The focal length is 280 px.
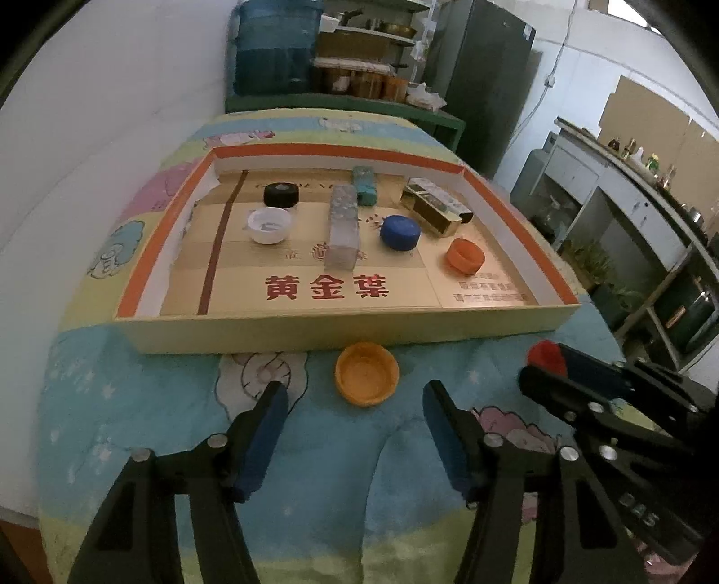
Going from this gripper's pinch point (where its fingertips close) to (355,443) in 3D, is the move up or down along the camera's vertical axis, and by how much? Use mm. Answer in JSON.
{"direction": "down", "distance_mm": 24}

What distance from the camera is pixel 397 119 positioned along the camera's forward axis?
573mm

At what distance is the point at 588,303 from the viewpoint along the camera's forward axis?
22.4 cm

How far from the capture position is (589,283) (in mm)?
892

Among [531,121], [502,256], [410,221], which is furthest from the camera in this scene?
[531,121]

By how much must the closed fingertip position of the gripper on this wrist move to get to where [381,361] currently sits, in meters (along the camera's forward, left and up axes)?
(0.005, -0.013, 0.011)

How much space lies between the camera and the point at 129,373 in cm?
11.0

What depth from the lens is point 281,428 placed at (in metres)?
0.102

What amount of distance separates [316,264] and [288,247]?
0.026 metres

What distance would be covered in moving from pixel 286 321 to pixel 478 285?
0.150 metres

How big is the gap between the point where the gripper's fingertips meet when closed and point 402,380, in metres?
0.026

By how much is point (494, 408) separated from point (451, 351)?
0.042m

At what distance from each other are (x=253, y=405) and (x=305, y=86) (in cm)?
93.1

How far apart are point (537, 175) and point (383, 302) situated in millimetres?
1642

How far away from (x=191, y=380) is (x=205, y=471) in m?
0.072

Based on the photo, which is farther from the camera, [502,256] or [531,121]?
[531,121]

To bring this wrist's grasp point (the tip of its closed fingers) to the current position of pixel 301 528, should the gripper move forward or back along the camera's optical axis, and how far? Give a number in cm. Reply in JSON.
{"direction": "back", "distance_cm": 4.3}

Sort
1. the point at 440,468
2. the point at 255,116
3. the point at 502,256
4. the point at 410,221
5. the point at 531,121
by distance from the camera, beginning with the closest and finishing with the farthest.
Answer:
1. the point at 440,468
2. the point at 410,221
3. the point at 502,256
4. the point at 255,116
5. the point at 531,121

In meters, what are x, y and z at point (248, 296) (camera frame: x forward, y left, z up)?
(0.155, 0.063, 0.010)

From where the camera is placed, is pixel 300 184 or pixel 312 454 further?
pixel 300 184

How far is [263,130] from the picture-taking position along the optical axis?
1.233 ft

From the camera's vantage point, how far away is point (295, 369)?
133 millimetres

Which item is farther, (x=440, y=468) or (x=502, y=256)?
(x=502, y=256)

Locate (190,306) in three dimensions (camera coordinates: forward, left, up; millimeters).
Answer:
(144, 98, 4)

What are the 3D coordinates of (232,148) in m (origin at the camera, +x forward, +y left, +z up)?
(0.232, 0.131, 0.174)

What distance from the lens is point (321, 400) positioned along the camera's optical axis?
12.5 centimetres

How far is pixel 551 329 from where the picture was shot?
0.593 feet
